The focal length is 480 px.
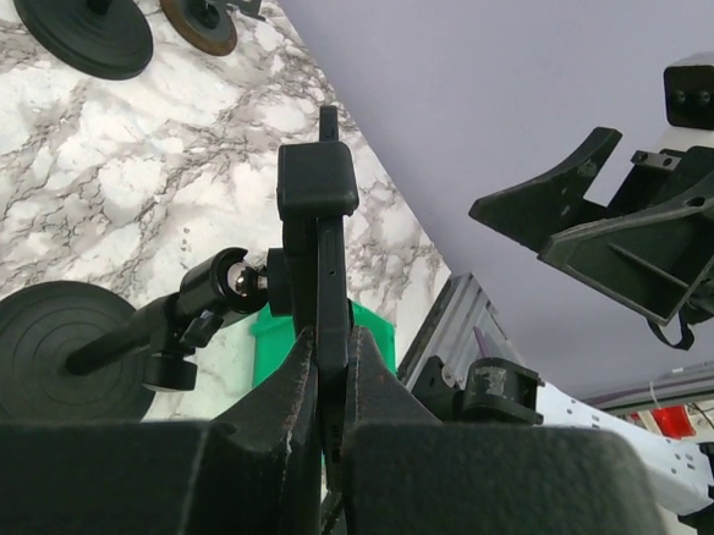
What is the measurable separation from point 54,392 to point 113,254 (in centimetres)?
13.1

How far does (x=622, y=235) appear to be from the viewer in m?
0.244

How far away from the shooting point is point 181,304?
0.201m

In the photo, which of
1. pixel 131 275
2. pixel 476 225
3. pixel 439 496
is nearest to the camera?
pixel 439 496

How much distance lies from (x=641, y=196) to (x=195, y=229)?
36.5 cm

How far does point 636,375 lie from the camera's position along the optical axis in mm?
773

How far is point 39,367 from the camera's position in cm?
28.2

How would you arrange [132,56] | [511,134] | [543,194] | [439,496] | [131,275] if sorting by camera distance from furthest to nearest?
[511,134] > [132,56] > [131,275] > [543,194] > [439,496]

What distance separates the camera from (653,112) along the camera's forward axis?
1.918 ft

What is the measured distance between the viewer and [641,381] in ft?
2.502

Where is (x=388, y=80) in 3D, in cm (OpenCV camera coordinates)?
(4.6, -27.5, 70.6)

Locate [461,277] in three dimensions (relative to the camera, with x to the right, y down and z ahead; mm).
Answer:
(175, 18, 803)

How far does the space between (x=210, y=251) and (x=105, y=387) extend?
0.177 m

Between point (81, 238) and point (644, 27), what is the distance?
0.628m

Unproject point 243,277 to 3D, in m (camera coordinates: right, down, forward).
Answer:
(-0.044, 0.004, 0.185)

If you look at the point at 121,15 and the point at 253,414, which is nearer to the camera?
the point at 253,414

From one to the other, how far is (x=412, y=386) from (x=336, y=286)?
50.3 centimetres

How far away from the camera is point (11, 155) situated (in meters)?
0.353

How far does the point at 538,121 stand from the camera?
647mm

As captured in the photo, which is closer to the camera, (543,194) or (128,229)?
(543,194)

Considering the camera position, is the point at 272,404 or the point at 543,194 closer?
the point at 272,404

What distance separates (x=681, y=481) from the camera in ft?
1.525

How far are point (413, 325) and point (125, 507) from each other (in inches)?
24.88
